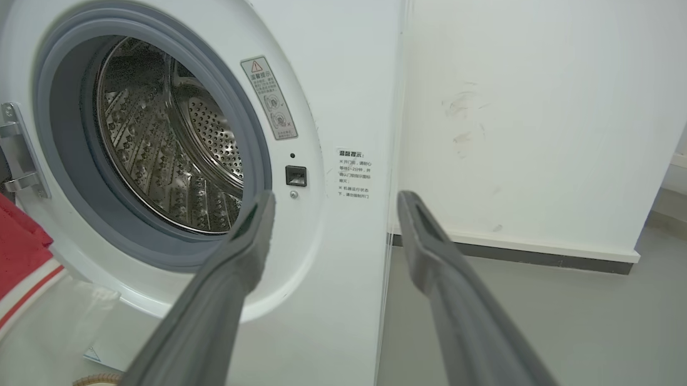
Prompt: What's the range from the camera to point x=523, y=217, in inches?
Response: Roughly 35.1 inches from the viewpoint.

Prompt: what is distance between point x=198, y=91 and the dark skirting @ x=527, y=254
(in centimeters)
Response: Roughly 100.3 centimeters in a straight line.

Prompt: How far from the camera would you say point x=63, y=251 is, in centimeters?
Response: Maybe 45.8 centimeters.

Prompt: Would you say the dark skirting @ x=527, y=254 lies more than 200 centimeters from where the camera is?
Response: No

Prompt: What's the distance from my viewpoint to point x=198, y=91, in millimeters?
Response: Close to 700 millimeters.

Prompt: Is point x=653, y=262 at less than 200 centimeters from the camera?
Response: Yes

